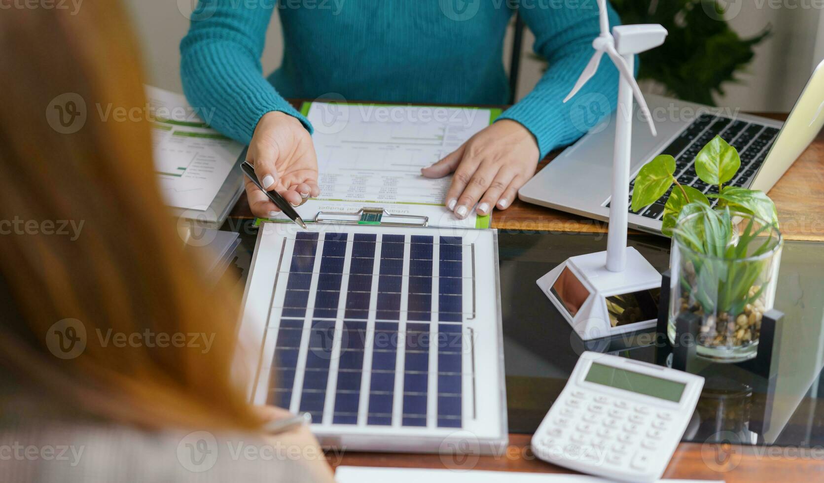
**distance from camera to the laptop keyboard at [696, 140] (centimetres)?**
133.7

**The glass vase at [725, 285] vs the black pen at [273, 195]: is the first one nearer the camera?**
yes

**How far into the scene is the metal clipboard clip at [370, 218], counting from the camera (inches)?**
47.5

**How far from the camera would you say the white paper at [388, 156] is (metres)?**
1.329

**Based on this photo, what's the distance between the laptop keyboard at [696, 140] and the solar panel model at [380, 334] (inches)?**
20.4

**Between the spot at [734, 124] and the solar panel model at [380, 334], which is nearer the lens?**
solar panel model at [380, 334]

